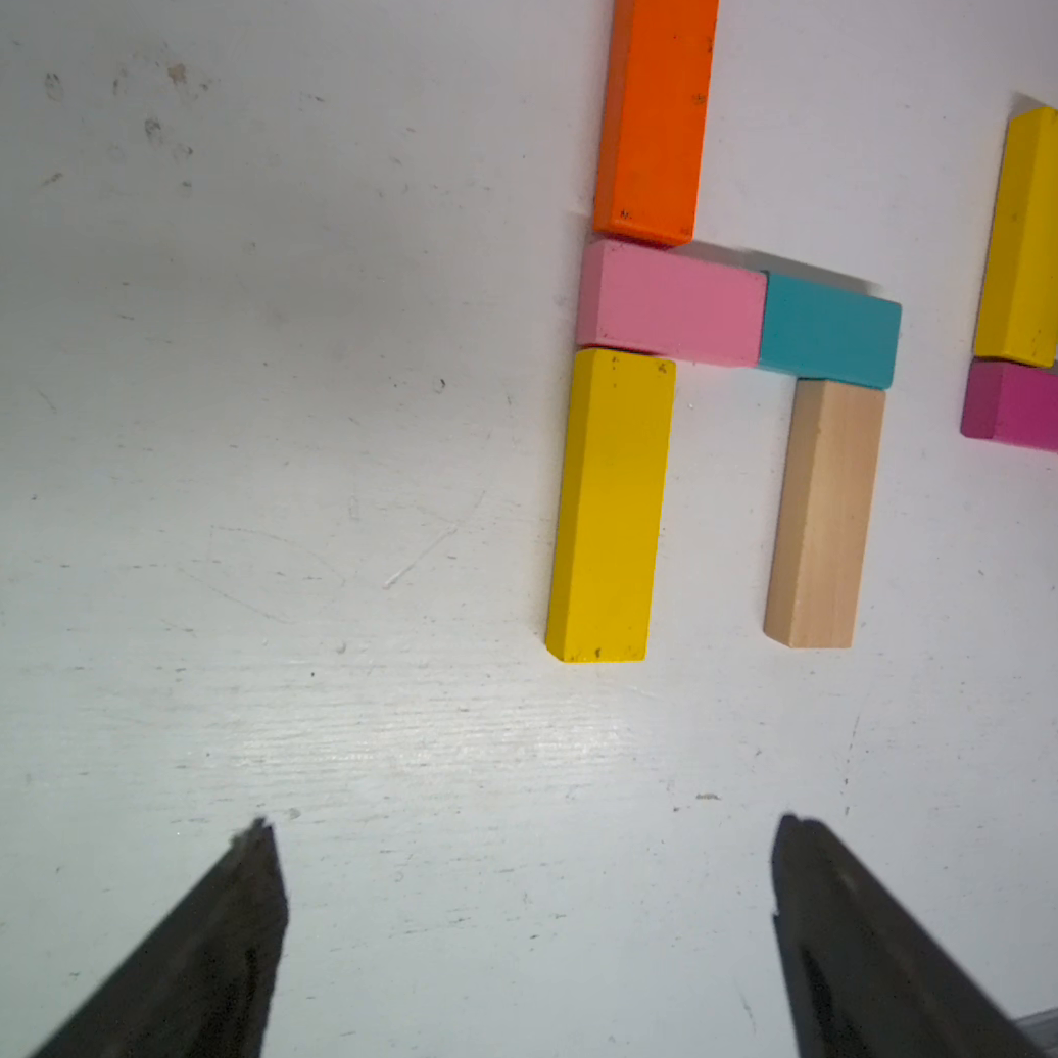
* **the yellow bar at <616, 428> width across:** 3.1 cm
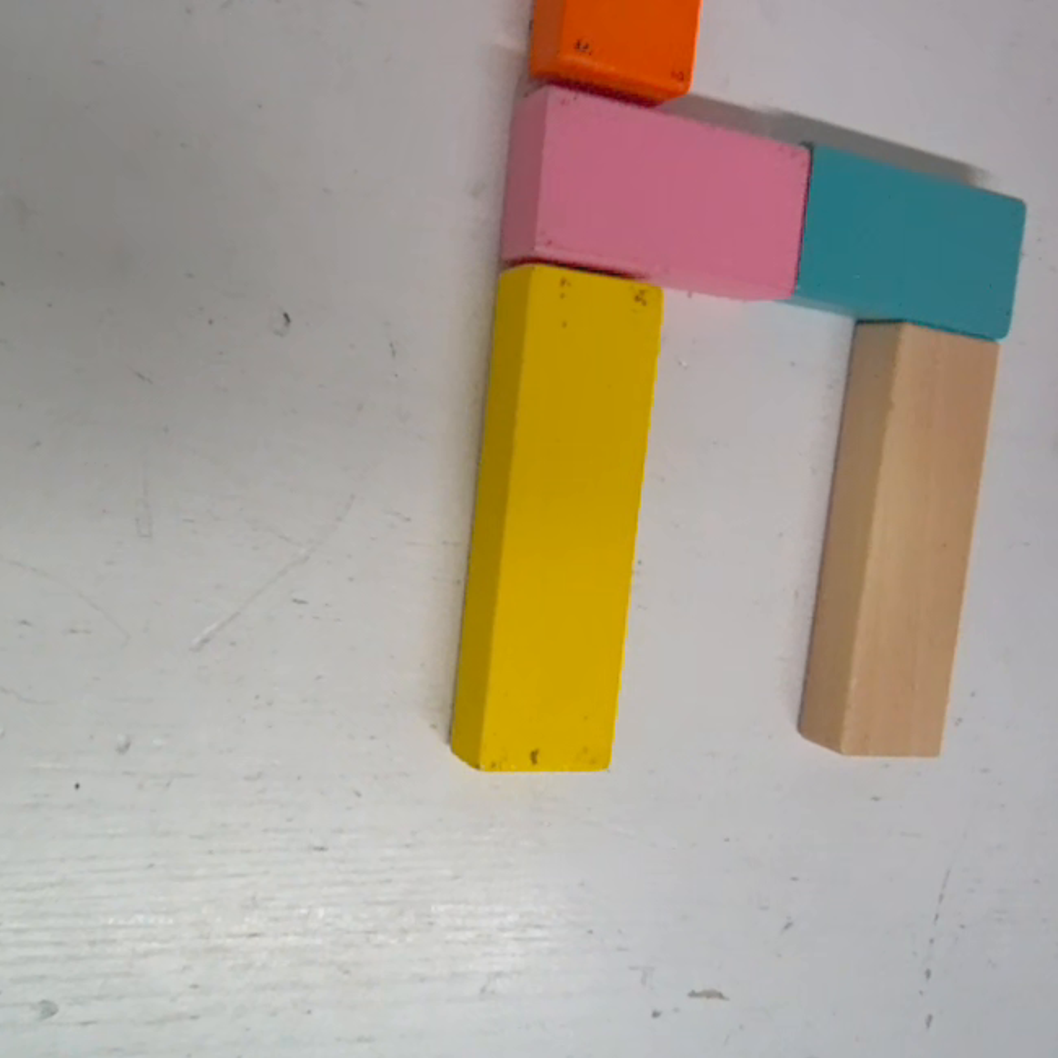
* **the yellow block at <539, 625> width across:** 3.1 cm
